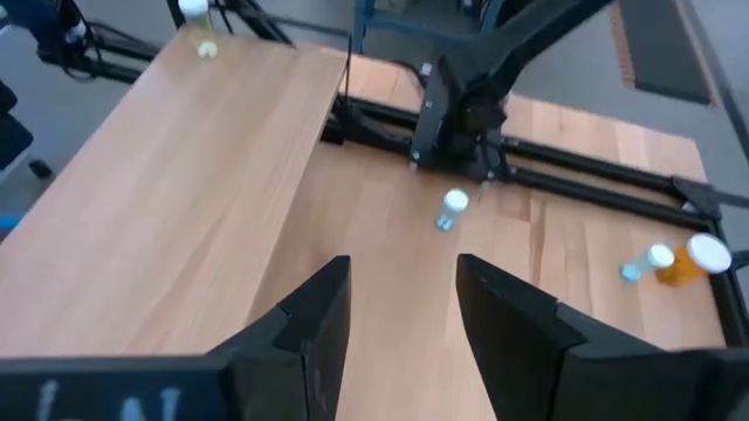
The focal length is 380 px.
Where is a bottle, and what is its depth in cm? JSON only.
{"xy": [657, 259], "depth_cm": 44.1}
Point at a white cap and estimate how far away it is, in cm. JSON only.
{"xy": [708, 252], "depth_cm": 44.7}
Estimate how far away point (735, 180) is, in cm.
185.2
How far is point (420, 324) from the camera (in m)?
0.434
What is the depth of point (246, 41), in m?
0.433
